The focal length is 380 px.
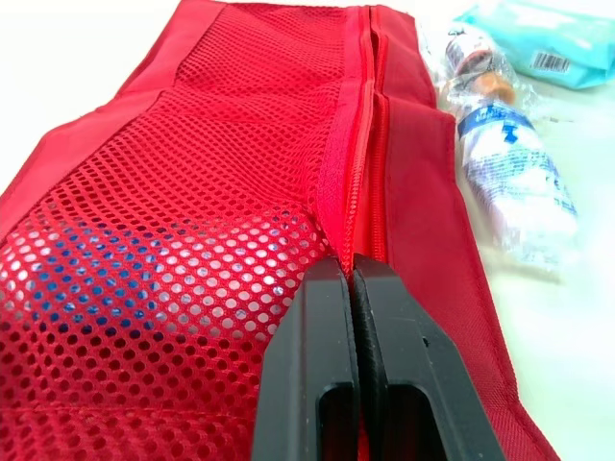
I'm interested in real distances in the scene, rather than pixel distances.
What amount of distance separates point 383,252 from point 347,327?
6.0 centimetres

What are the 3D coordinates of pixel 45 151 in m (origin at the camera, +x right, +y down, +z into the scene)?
(-0.106, -0.032, 0.150)

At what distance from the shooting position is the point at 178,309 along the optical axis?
9.7 centimetres

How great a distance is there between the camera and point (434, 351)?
62 millimetres

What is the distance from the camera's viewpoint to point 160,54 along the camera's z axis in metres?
0.206

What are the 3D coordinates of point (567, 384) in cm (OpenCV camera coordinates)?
(8.0, 4.8, 11.8)

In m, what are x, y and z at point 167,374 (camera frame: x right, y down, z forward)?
(-0.034, 0.034, 0.089)

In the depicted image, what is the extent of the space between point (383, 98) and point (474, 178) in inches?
2.09

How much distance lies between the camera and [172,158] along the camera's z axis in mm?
144

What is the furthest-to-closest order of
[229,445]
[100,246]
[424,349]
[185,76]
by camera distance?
[185,76], [100,246], [229,445], [424,349]

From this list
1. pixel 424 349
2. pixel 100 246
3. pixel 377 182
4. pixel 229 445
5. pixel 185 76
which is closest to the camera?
pixel 424 349

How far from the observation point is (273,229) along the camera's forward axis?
0.375 ft

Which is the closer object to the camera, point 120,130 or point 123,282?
point 123,282

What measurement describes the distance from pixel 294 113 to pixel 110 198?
8.4 cm

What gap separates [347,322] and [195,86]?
0.157 meters

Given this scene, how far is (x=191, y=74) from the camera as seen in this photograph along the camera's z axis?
0.187 m

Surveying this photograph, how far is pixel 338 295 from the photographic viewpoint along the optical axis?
7.2 cm

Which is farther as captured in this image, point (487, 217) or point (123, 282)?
point (487, 217)

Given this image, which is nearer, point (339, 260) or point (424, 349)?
point (424, 349)

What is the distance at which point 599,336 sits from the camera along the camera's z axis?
12.9 centimetres

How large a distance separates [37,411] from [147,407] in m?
0.024

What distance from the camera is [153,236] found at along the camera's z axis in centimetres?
11.2
